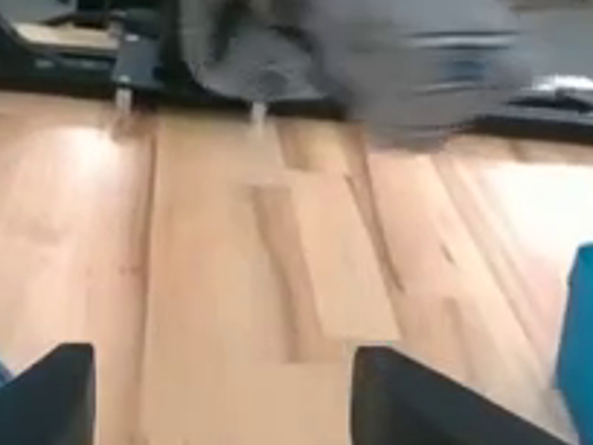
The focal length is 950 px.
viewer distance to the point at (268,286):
53.3 centimetres
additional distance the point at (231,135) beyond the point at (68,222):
15.7 centimetres
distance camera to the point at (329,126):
76.3 centimetres
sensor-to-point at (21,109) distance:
69.7 centimetres
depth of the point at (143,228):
56.7 centimetres
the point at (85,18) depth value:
88.8 centimetres
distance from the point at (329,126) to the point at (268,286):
25.8 centimetres
